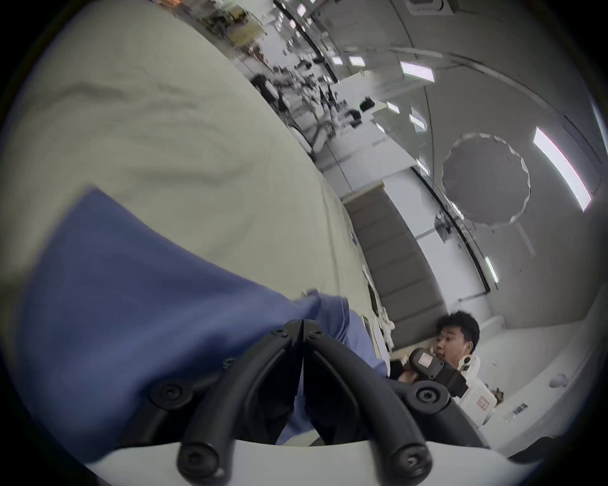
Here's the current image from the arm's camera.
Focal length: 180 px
[request] Distance, the surface at (x=215, y=189) to the surface at (x=391, y=168)? Tell me briefly.
[reply] About 312.8 centimetres apart.
[request] distance camera the surface at (x=215, y=189)
Tell me briefly.
[reply] 17.1 centimetres, roughly.
[request] camera to the surface at (x=391, y=168) distance pls
Answer in a sentence.
[reply] Its depth is about 260.5 centimetres.
[request] Could you estimate how far the surface at (x=394, y=267) is from the camera? Answer in a sentence.
[reply] The depth is 95.4 centimetres.
[request] What is the distance between the camera and the surface at (x=331, y=102)? Tell me briefly.
[reply] Approximately 182.4 centimetres.
[request] What is the distance between the camera and the surface at (x=327, y=223)? Tell me briefly.
[reply] 58.5 centimetres from the camera.
[request] depth from camera for the surface at (x=199, y=137)
Answer in a sentence.
[reply] Its depth is about 17.1 centimetres.
[request] How far away from the viewer does the surface at (x=248, y=136) sit? Tell me briefly.
[reply] Depth: 30.6 centimetres.
